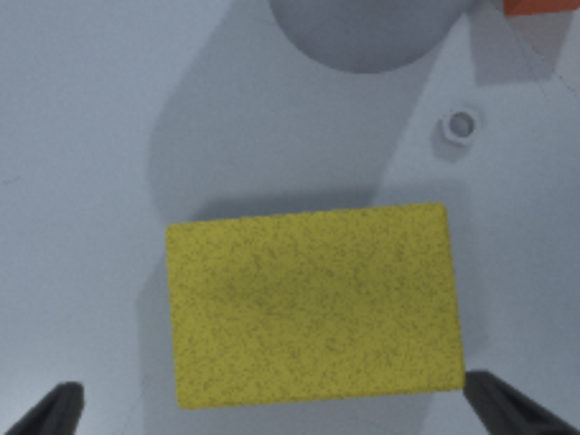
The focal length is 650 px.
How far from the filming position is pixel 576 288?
240 mm

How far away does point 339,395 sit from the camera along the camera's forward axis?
0.676 ft

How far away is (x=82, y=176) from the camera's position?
23.3cm

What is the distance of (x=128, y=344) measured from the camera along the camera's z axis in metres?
0.230

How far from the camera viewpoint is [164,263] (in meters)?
0.232

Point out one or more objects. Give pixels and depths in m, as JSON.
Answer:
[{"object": "sponge", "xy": [314, 306], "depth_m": 0.207}, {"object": "nut", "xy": [471, 125], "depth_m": 0.238}]
